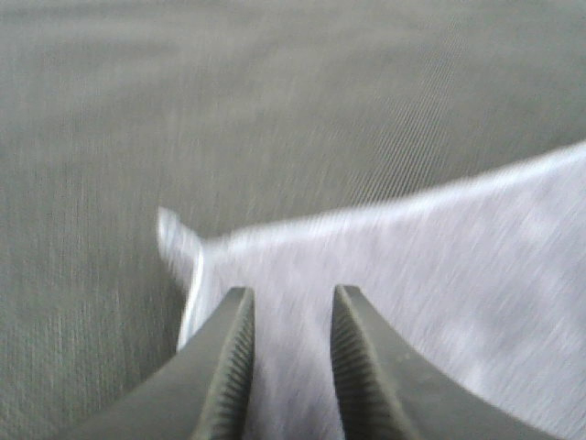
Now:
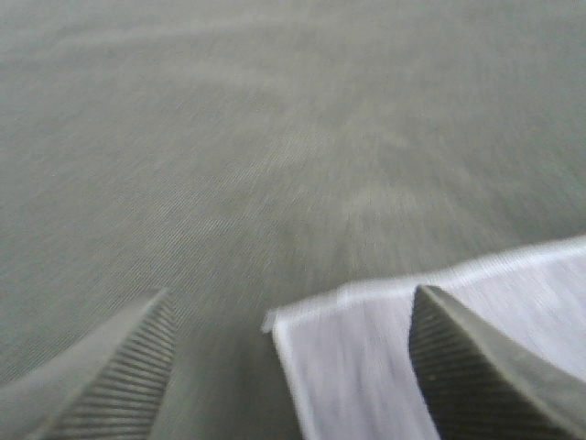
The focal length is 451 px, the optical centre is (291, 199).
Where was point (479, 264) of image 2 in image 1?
[436, 189]
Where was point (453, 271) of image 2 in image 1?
[399, 200]
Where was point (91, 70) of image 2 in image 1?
out of view
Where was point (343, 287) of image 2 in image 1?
[228, 228]
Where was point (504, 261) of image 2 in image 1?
[471, 185]
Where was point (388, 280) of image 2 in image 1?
[300, 216]
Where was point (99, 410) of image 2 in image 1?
on the gripper
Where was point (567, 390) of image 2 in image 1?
on the gripper
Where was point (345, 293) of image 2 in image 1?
[230, 236]
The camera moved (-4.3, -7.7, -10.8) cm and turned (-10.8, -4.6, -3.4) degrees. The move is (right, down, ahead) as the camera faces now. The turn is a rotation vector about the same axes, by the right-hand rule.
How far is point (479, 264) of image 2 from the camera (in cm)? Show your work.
Same point in image 1: (436, 189)
Lens distortion: small
Corrected for the turn = (436, 189) rotated by (10.8, 4.6, 3.4) degrees = (484, 111)
Parallax in y = 111 - 264 = -153 px
Pixels from centre = 111 - 199 = -88 px
Depth = (focal length × move down - pixels from centre × move ahead) / parallax = (451 × (-7.7) - (-88) × (-10.8)) / (-153) = (-3472.7 - 950.4) / (-153) = -4423.1 / (-153) = 28.9 cm
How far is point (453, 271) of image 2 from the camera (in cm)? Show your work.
Same point in image 1: (399, 200)
Lens distortion: small
Corrected for the turn = (399, 200) rotated by (10.8, 4.6, 3.4) degrees = (443, 121)
Parallax in y = 121 - 271 = -150 px
Pixels from centre = 121 - 199 = -78 px
Depth = (focal length × move down - pixels from centre × move ahead) / parallax = (451 × (-7.7) - (-78) × (-10.8)) / (-150) = (-3472.7 - 842.4) / (-150) = -4315.1 / (-150) = 28.8 cm
